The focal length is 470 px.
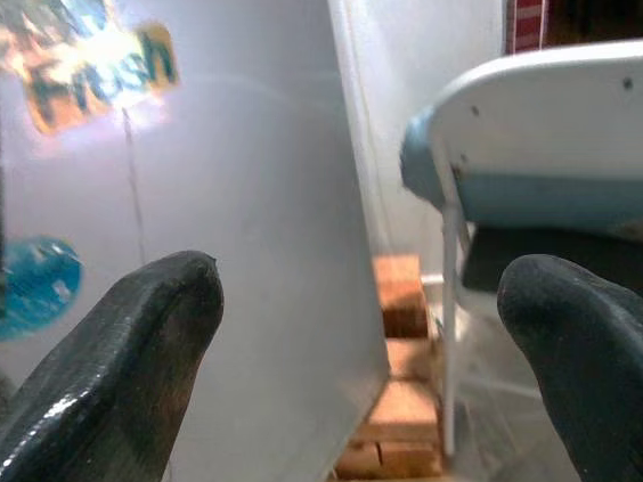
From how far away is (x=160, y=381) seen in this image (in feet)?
0.238

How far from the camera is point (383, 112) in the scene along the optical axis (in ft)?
3.409

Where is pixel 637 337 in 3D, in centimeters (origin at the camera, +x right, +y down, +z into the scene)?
(4.5, 1.4, 6.5)

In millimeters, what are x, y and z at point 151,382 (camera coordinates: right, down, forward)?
(-25, 21, 70)

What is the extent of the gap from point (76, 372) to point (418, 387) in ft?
2.822

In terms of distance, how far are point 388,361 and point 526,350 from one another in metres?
0.861

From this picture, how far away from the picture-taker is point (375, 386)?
0.889m

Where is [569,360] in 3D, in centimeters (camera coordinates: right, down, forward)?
(4.2, 2.0, 7.7)

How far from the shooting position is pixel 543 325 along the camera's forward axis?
0.085 metres

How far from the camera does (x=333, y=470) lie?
884 mm

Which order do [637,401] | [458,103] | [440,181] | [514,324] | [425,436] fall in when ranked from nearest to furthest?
1. [637,401]
2. [514,324]
3. [458,103]
4. [440,181]
5. [425,436]

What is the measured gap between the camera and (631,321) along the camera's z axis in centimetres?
6.7

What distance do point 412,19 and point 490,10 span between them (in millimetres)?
153

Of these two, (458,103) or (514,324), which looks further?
(458,103)

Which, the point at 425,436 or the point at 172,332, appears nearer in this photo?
the point at 172,332

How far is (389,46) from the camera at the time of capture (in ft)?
3.178

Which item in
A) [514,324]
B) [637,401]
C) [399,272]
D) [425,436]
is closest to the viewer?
[637,401]

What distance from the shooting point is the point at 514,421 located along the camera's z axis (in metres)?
0.969

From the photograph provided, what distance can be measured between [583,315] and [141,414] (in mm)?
71

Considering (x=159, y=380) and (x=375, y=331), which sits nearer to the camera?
(x=159, y=380)

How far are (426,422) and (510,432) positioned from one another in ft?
0.873

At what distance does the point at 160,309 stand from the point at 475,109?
0.530 metres

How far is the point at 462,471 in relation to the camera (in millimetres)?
898
